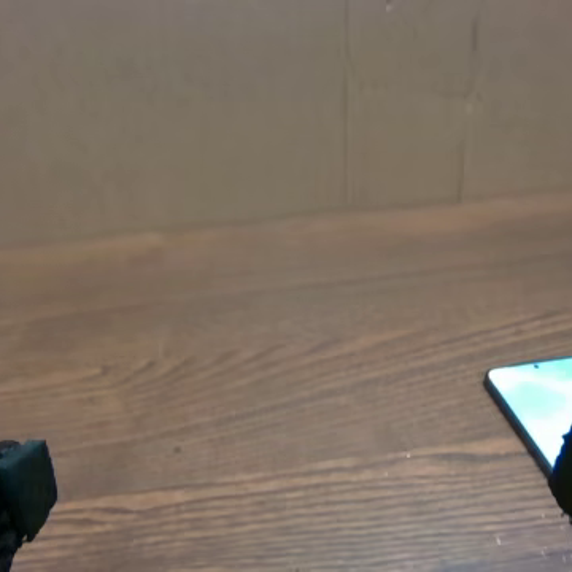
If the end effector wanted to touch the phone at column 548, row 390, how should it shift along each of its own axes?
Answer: Right by 6.7 inches; down by 5.3 inches; forward by 7.9 inches
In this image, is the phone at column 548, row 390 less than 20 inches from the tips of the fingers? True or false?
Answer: True
